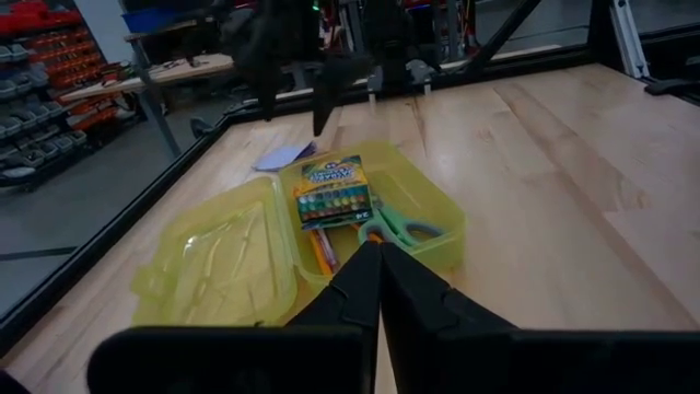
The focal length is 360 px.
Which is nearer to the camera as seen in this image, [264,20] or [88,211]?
[264,20]

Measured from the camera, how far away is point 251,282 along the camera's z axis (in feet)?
1.047

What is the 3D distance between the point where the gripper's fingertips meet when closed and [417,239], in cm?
21.6

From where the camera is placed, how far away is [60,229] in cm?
272.1

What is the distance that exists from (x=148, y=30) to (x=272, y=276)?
4697 mm

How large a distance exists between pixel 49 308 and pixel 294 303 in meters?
0.272

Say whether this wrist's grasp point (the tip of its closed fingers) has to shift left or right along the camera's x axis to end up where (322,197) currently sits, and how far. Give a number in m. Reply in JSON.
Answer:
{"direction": "left", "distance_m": 0.040}

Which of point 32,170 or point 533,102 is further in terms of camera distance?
point 32,170

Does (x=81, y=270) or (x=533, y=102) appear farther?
(x=533, y=102)

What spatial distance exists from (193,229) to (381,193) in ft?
0.730

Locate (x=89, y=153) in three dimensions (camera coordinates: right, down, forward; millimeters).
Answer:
(-3192, -561, 4248)

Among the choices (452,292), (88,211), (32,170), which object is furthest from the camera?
(32,170)

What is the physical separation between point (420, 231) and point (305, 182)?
0.445 ft

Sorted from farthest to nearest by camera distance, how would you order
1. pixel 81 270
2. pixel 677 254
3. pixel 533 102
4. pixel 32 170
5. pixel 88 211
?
pixel 32 170 > pixel 88 211 > pixel 533 102 > pixel 81 270 > pixel 677 254

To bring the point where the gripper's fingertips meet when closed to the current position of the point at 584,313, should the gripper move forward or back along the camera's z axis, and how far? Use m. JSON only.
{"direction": "forward", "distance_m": 0.124}

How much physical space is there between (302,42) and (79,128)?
5.154m

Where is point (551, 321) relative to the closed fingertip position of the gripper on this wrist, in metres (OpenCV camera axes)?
(0.123, 0.062, 0.124)

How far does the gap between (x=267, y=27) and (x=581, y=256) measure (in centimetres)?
33.0

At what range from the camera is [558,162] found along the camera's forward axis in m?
0.389

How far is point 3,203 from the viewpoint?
3.433 metres

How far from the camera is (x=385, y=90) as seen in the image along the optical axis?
2.311ft

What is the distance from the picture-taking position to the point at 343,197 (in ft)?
1.143

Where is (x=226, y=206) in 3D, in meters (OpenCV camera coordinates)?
(-0.150, 0.008, 0.422)

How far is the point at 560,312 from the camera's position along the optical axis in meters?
0.238

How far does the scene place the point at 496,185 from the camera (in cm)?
37.6

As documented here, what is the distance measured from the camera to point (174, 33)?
3958 millimetres

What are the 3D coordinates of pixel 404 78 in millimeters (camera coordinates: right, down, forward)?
(102, -240, 697)
